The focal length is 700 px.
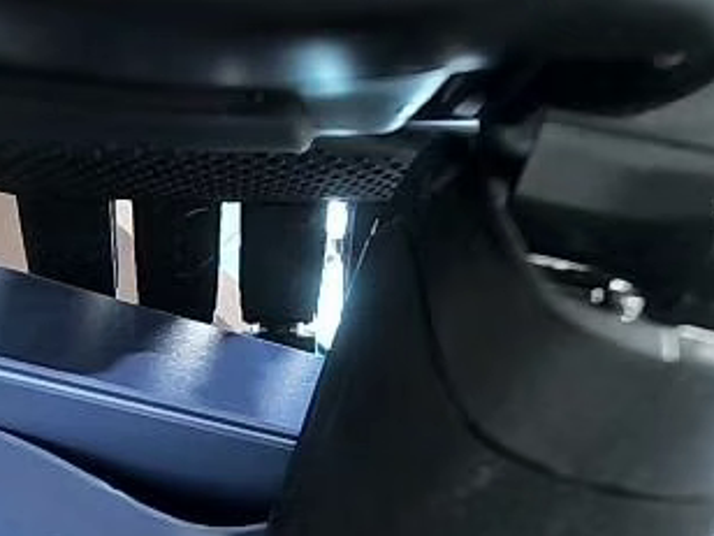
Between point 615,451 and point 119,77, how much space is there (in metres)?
0.054

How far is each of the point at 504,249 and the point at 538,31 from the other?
0.058ft

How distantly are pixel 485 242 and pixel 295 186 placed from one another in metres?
0.033

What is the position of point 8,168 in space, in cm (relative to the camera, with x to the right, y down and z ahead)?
(-4.6, -1.3, 8.7)

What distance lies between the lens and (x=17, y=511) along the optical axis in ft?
0.335

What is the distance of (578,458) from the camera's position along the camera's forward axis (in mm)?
65

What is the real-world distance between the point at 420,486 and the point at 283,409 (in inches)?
1.47

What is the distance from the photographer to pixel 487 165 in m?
0.068

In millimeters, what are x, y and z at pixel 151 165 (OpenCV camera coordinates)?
(-27, -13, 89)

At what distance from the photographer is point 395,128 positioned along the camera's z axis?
7.3 cm

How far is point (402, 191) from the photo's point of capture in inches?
2.70

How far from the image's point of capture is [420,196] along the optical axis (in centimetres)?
6.8

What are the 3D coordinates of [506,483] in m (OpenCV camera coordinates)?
(0.014, 0.020, 0.067)

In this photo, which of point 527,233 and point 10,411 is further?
point 10,411

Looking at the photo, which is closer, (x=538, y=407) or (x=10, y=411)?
(x=538, y=407)

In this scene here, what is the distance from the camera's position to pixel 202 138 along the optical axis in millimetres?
65

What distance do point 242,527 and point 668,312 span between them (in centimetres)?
6.2

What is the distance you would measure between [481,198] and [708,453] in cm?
3.0

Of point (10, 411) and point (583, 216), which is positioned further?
point (10, 411)

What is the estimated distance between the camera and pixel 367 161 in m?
0.080

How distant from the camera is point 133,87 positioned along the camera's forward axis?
6.0 cm
